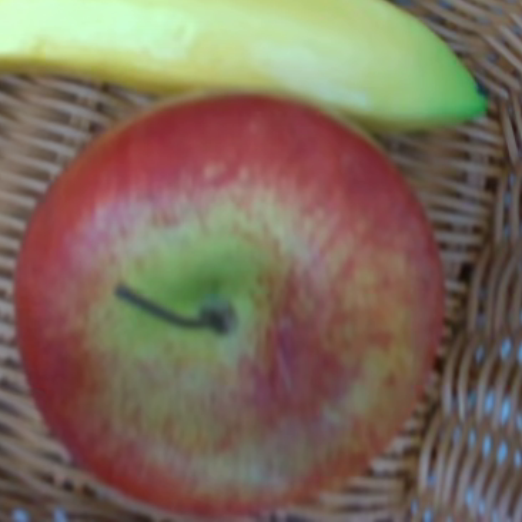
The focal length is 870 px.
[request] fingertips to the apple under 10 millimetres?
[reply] nope
